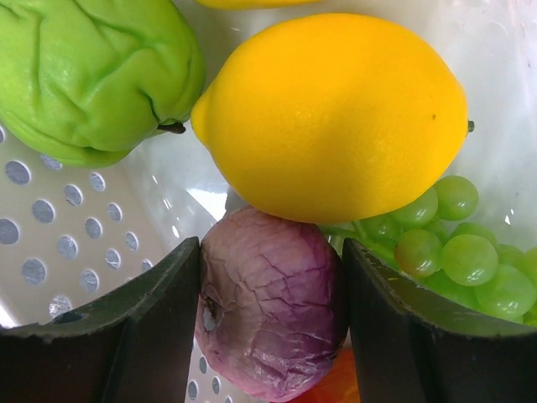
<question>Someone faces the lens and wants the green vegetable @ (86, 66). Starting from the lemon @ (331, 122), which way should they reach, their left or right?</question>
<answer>Right</answer>
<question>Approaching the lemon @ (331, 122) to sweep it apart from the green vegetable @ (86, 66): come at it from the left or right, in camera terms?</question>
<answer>Left</answer>
